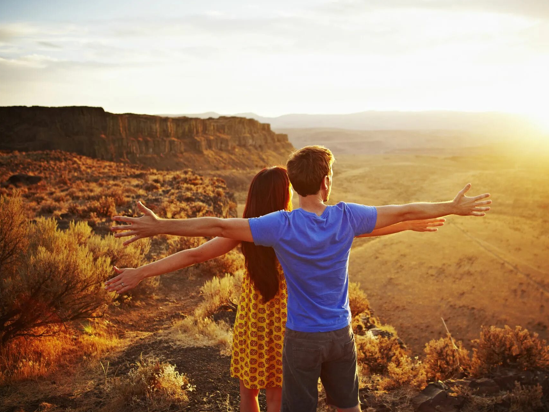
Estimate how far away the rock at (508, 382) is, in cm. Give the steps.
Endpoints: (495, 381), (520, 377)
Real span: about 33.4 cm
Span in the image = sqrt((520 - 495)^2 + (381 - 377)^2) = 25 px
Focal length: about 400 px
Distance from the camera = focal length * real span / span in the image = 400 * 33.4 / 25 = 534.4 cm
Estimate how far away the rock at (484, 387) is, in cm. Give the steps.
Endpoints: (470, 387), (499, 385)
Real span: about 36.6 cm
Span in the image = sqrt((499 - 470)^2 + (387 - 385)^2) = 29 px
Distance from the camera = focal length * real span / span in the image = 400 * 36.6 / 29 = 504.8 cm
